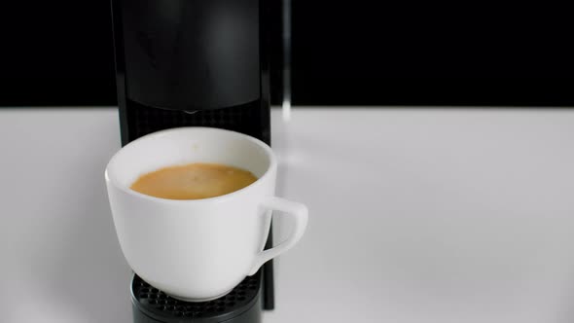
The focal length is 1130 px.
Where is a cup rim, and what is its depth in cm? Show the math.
Pixel: (192, 200)
Edge pixels: (104, 171), (275, 160)
Apparent size = √((275 - 104)² + (171 - 160)²) = 171 px
Physical size ≈ 8.9 cm
Distance from the camera = focal length × physical size / apparent size = 1130 × 8.9 / 171 = 58.8 cm
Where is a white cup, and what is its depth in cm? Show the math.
Pixel: (198, 225)
Edge pixels: (109, 192), (298, 238)
Apparent size = √((298 - 109)² + (238 - 192)²) = 195 px
Physical size ≈ 10.1 cm
Distance from the camera = focal length × physical size / apparent size = 1130 × 10.1 / 195 = 58.5 cm
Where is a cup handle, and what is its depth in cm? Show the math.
Pixel: (294, 235)
Edge pixels: (251, 274), (296, 202)
Apparent size = √((296 - 251)² + (274 - 202)²) = 85 px
Physical size ≈ 4.4 cm
Distance from the camera = focal length × physical size / apparent size = 1130 × 4.4 / 85 = 58.5 cm
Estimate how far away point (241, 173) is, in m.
0.63
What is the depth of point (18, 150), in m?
0.82
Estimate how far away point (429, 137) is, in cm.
84.6
